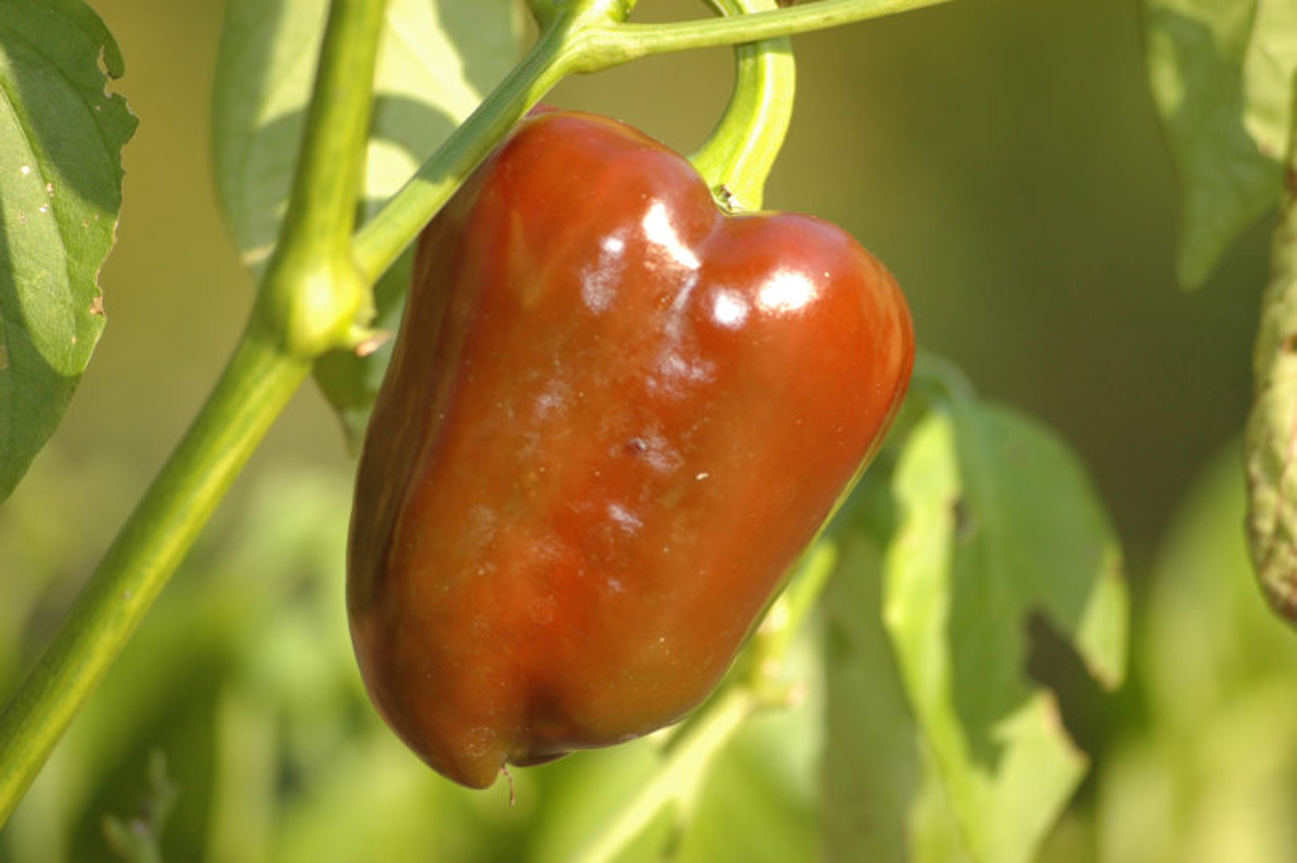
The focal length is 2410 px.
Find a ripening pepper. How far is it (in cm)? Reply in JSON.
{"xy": [602, 444], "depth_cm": 36.2}
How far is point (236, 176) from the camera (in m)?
0.43
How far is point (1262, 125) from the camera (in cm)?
44.4
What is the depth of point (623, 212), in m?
0.36
